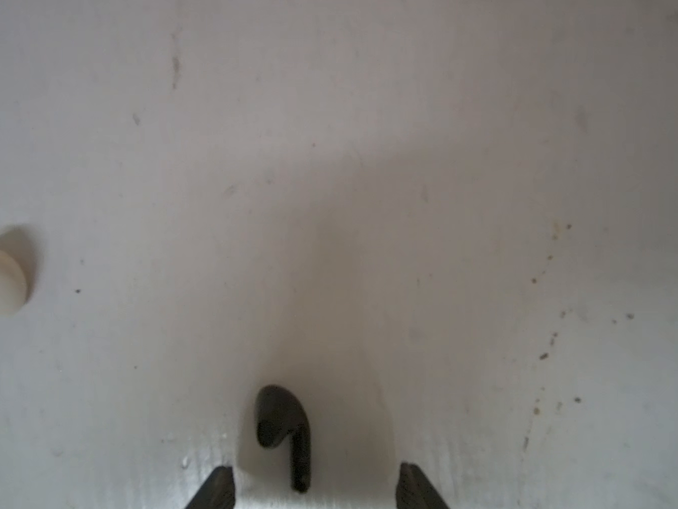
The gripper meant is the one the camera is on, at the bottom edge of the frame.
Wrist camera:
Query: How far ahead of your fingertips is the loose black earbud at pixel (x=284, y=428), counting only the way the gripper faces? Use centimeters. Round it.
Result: 1 cm
